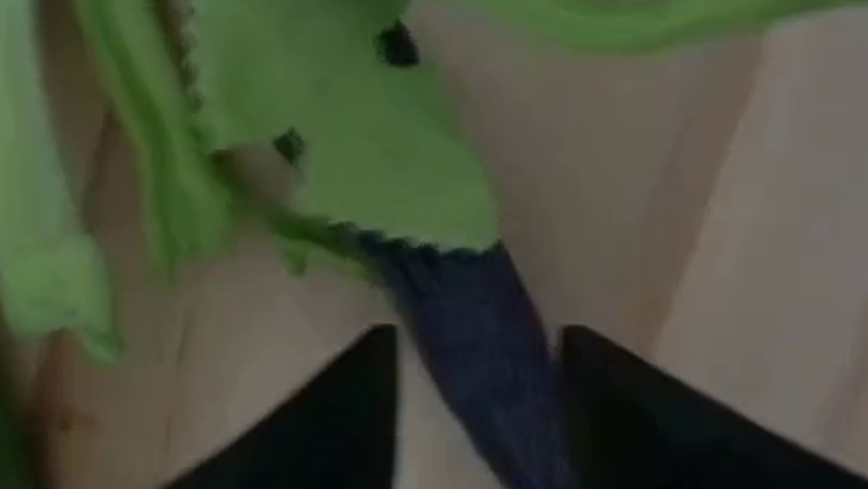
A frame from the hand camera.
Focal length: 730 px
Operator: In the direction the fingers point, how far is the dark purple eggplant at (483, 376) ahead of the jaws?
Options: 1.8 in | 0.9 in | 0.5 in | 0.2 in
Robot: 1.8 in
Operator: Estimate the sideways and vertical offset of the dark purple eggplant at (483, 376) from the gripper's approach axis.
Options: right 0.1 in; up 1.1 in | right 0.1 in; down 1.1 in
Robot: right 0.1 in; down 1.1 in
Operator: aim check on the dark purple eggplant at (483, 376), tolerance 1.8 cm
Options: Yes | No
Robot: No
